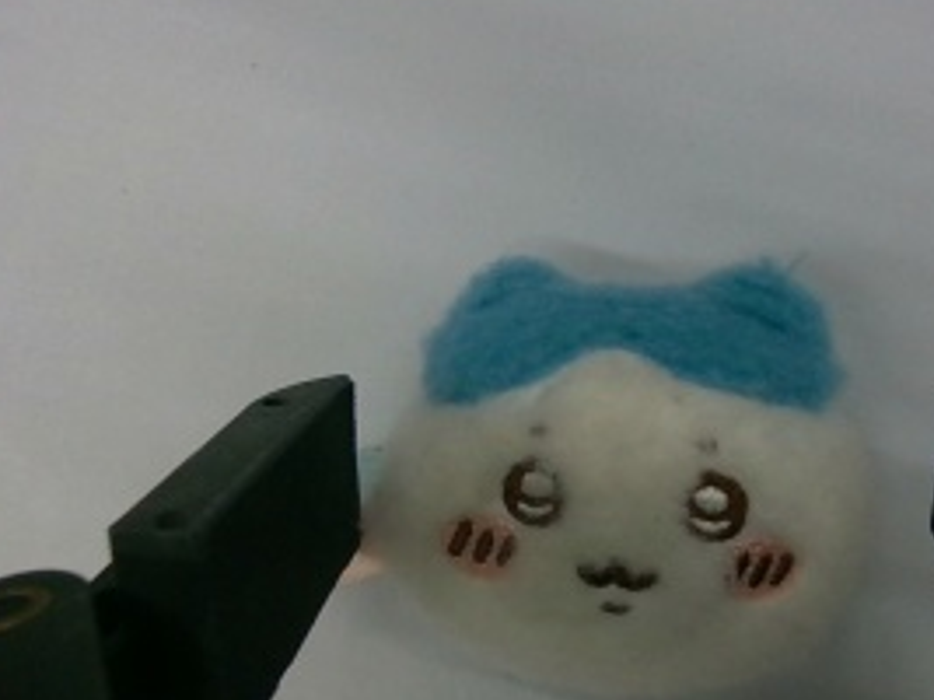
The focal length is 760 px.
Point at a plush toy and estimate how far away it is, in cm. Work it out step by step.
Position in the image: (613, 516)
Opposite edges: (612, 691), (619, 285)
Span in pixels = sqrt((619 - 612)**2 + (691 - 285)**2) = 406 px
Actual span ~ 4.8 cm
Distance from the camera = focal length * actual span / span in pixels = 760 * 4.8 / 406 = 9.0 cm
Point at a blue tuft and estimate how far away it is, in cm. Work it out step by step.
Position in the image: (732, 327)
Opposite edges: (439, 331), (827, 335)
Span in pixels = sqrt((827 - 439)**2 + (335 - 331)**2) = 388 px
Actual span ~ 4.7 cm
Distance from the camera = focal length * actual span / span in pixels = 760 * 4.7 / 388 = 9.2 cm
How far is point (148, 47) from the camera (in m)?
0.12
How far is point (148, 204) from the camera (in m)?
0.12
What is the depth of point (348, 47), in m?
0.12
